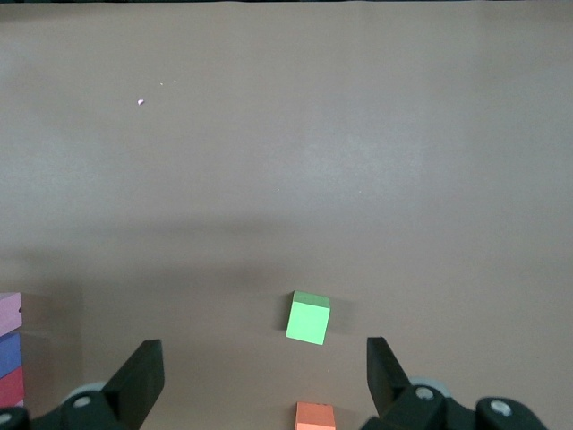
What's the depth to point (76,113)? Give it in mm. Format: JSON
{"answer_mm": 576}
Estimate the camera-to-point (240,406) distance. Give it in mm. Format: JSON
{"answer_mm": 612}
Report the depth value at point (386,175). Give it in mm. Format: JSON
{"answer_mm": 577}
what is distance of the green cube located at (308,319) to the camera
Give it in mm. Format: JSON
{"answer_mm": 543}
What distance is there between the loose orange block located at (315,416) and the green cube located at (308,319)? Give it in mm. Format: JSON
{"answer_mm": 179}
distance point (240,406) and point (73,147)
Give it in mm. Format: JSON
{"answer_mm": 533}
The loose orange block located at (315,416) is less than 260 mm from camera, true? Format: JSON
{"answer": false}
